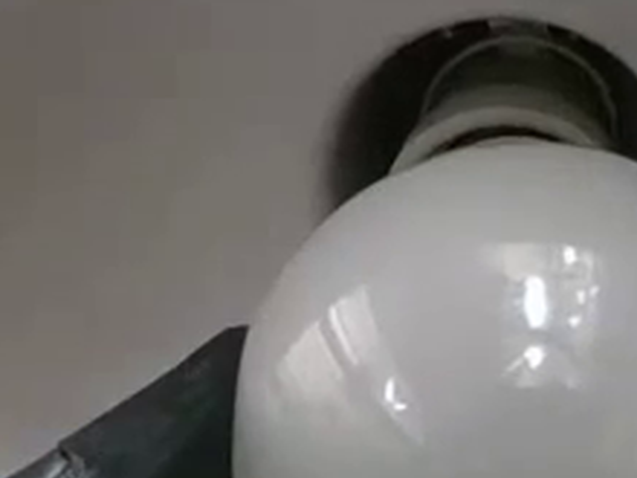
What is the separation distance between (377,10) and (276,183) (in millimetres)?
29

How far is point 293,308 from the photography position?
8.4cm

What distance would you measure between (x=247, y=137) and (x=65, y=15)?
27 millimetres

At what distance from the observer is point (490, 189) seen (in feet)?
0.27

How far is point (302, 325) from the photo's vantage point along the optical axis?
0.267 feet

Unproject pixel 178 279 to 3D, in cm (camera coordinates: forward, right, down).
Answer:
(13.4, -1.9, 0.6)

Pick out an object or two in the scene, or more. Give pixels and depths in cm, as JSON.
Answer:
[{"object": "white lightbulb", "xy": [531, 392], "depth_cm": 7.4}, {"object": "socket", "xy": [502, 117], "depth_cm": 10.8}]

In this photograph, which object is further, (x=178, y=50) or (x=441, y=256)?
(x=178, y=50)

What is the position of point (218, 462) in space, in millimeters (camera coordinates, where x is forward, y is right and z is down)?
(86, -9, 20)

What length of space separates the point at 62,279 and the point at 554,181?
75 mm

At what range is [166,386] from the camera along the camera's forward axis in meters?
0.09

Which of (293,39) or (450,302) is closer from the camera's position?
(450,302)

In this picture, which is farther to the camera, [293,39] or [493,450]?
[293,39]

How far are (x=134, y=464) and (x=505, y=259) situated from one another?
0.109 feet

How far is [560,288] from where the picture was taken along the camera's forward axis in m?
0.07

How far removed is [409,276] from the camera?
0.08 meters

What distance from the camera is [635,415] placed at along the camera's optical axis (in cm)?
7.2

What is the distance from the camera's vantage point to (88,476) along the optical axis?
72 mm
